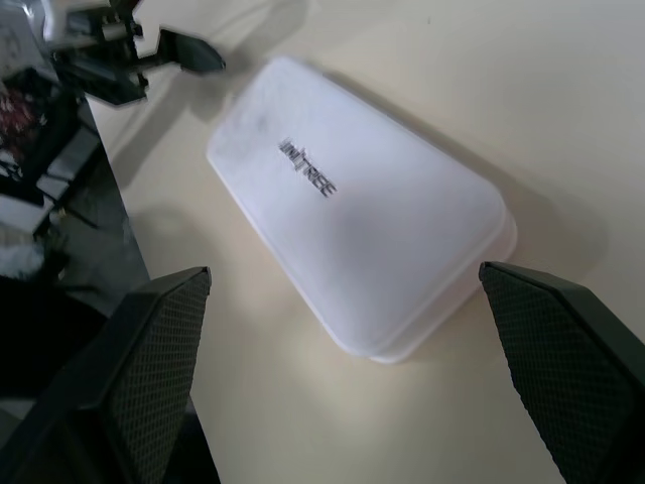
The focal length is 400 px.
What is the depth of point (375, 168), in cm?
16.3
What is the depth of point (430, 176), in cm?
14.6
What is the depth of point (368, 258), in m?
0.148
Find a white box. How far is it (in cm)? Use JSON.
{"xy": [379, 226], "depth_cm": 15.1}
